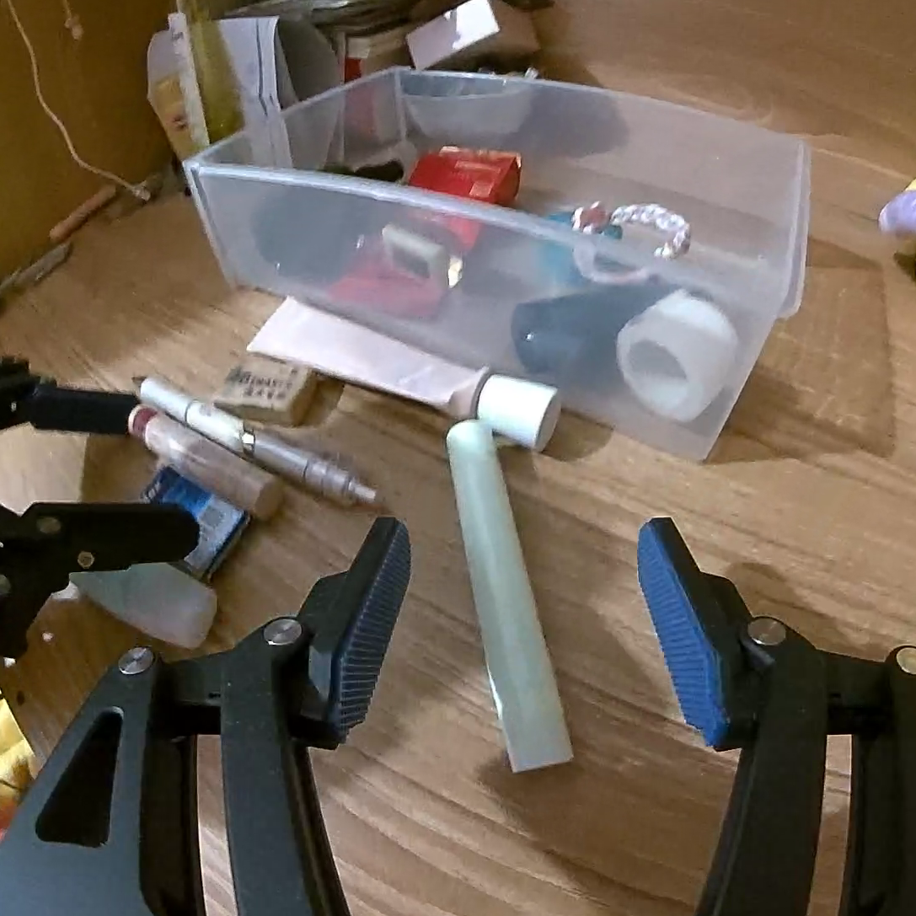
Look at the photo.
Operator: Tell me if the pale green tube near [527, 697] would slide into a 3 centimetres opening without touching the sides. Reply YES or NO.
Robot: YES
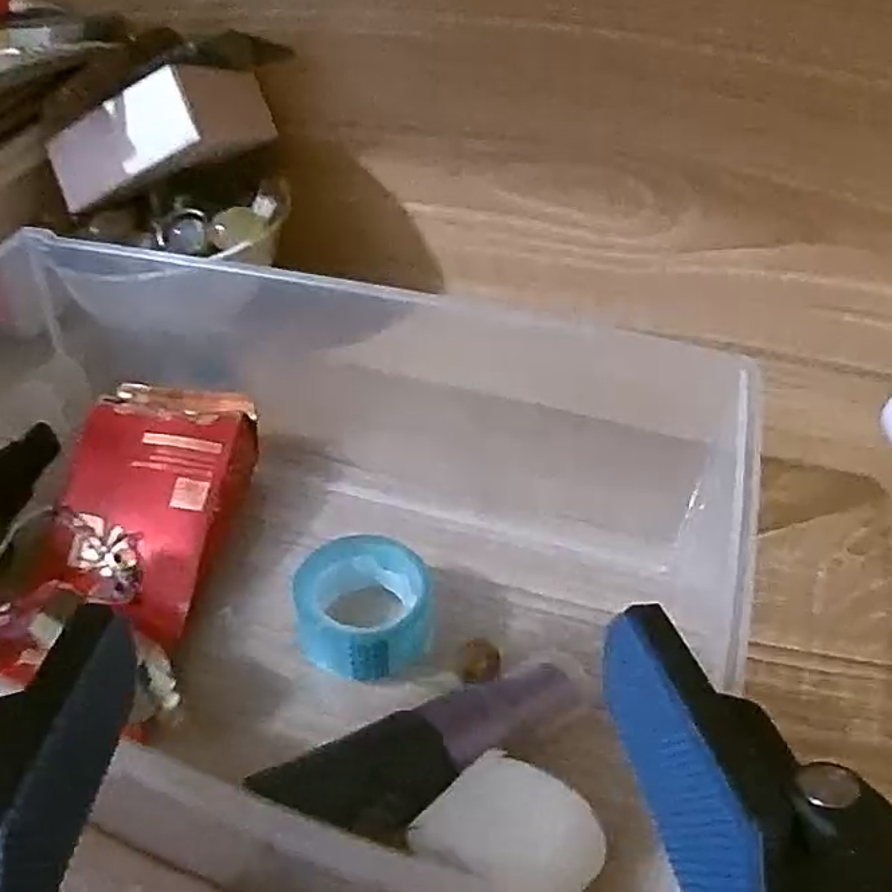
Operator: Tell me if the blue tape roll would slide into a 6 centimetres opening without touching the sides. Reply YES or NO.
Robot: YES
